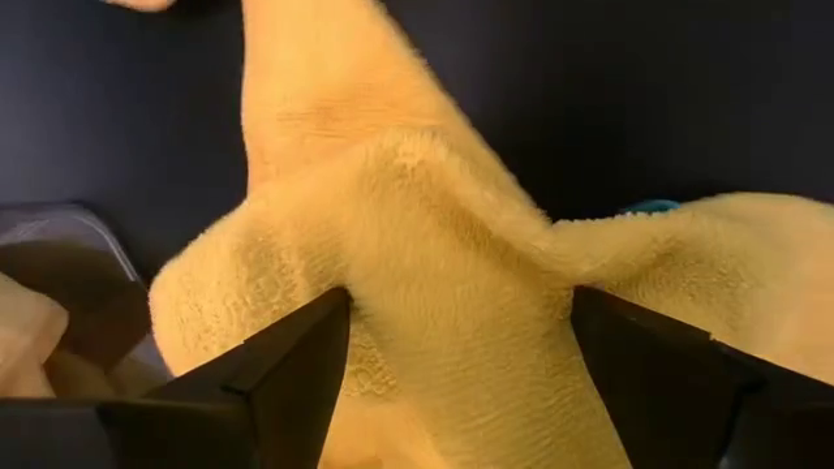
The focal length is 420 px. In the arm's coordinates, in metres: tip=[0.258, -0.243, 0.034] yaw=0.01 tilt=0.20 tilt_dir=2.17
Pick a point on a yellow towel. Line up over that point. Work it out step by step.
Yellow towel: at (430, 261)
Going straight down, the gripper lands at: (459, 312)
Gap right in the image ≈ -0.008 m
Gap up in the image ≈ 0.013 m
Image right, in the arm's axes = (cos(yaw), sin(yaw)) = (cos(0.01), sin(0.01)) = (1.000, 0.010)
Image up, in the arm's axes = (-sin(yaw), cos(yaw)) = (-0.010, 1.000)
Move = gap right × image right + gap up × image up = -0.008 × (1.000, 0.010) + 0.013 × (-0.010, 1.000) = (-0.008, 0.013) m
Goal = tip + move = (0.258, -0.243) + (-0.008, 0.013) = (0.250, -0.230) m
Length of the move = √((-0.008)² + 0.013²) = 0.015 m
Lined up before the move (within 0.02 m)? 0.015 < 0.02, so yes
